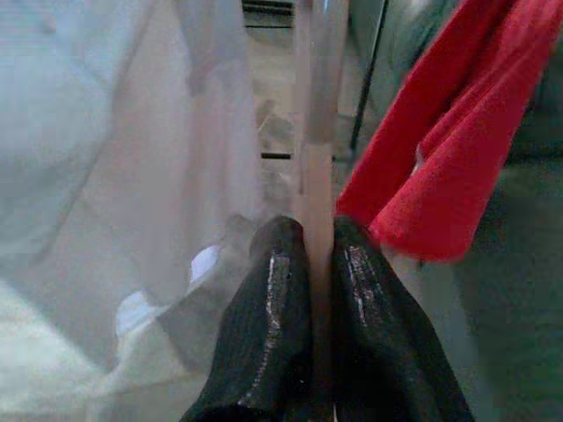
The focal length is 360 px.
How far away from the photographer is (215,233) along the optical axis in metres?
0.671

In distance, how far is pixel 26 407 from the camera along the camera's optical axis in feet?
1.946

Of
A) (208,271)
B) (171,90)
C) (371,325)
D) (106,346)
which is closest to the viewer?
(371,325)

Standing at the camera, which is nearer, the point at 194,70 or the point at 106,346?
the point at 194,70

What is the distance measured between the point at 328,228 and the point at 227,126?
0.463 m

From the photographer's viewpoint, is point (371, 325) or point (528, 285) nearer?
point (371, 325)

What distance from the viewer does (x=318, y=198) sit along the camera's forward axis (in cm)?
8.0

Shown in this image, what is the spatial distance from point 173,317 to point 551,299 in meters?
0.609

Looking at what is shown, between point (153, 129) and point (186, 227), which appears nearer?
point (153, 129)

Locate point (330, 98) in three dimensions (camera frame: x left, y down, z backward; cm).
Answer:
(-1.0, -2.3, -7.6)

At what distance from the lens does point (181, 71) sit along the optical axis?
0.377m

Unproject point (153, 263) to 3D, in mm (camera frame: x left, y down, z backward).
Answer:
(182, 79, -502)

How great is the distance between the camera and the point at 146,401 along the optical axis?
0.617 meters

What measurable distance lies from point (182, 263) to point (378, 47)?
0.720 m

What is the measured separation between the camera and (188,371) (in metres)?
0.652

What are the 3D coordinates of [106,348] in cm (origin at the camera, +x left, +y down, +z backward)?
(27.0, 21.7, -54.3)

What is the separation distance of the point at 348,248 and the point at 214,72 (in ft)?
1.354

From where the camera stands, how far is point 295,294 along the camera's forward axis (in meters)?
0.063

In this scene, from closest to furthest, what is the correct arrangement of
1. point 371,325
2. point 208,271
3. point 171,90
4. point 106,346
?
point 371,325, point 171,90, point 106,346, point 208,271

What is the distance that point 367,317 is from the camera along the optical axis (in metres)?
0.060

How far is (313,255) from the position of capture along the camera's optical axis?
0.075 m

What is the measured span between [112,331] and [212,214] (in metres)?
0.235

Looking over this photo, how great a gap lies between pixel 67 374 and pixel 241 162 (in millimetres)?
486
